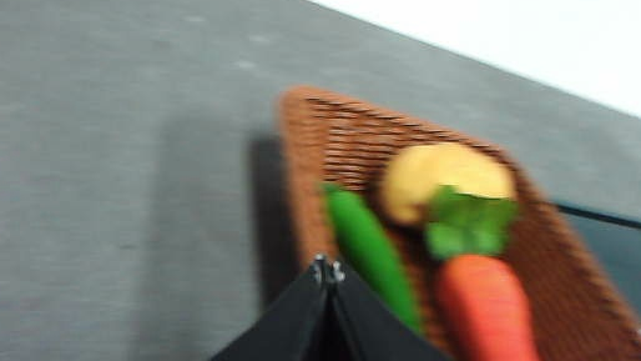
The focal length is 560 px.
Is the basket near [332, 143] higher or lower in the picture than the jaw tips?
higher
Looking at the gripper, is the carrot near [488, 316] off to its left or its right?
right
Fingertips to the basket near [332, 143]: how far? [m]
0.259 m
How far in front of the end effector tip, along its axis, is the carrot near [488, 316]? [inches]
5.1 in
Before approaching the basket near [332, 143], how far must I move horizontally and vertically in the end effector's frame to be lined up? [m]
0.003 m right, then 0.052 m down
